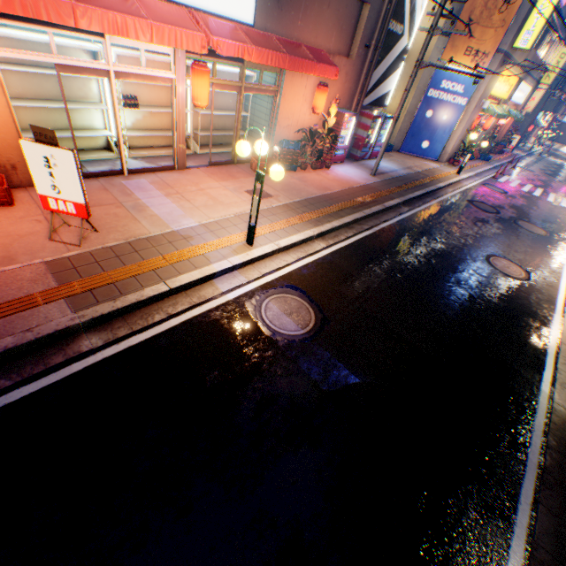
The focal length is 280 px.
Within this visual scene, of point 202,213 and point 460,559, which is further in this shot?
point 202,213

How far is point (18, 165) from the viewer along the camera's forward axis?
610 cm

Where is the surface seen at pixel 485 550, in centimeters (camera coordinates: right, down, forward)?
(231, 304, 322)

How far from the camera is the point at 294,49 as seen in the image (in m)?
8.79

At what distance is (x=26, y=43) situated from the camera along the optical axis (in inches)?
253

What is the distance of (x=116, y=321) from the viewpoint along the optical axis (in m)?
4.46

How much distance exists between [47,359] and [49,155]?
3185 mm

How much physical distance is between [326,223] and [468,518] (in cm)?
673

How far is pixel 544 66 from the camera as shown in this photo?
22875 mm

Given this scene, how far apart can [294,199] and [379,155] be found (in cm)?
576

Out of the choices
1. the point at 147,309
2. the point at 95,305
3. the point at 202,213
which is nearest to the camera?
the point at 95,305

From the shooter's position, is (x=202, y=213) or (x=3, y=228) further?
(x=202, y=213)

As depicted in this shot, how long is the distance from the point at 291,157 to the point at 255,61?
13.4 ft

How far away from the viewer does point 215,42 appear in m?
6.52

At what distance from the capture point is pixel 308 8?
899cm

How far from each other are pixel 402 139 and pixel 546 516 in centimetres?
1880

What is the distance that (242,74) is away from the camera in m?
8.63

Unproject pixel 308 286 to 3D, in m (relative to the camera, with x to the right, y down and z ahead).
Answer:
(0.55, 0.09, 6.17)

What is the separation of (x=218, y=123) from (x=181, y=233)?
264 inches

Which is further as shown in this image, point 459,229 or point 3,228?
point 459,229

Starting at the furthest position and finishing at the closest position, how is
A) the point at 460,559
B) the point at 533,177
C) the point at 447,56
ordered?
1. the point at 533,177
2. the point at 447,56
3. the point at 460,559

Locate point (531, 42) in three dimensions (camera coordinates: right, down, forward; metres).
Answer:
(12.82, -12.45, 14.62)

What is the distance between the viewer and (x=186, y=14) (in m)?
6.36
